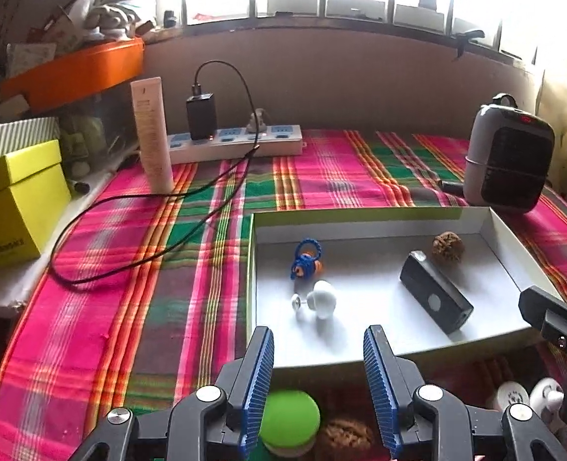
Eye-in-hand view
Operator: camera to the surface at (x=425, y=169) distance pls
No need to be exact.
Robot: 41 cm
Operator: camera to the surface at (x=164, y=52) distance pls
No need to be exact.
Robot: 52 cm
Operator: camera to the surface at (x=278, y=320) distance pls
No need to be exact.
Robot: 21 cm
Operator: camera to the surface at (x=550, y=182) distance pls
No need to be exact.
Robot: 60 cm
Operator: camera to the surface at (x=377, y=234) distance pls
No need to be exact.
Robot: 28 cm
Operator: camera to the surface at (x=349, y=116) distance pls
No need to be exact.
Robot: 60 cm
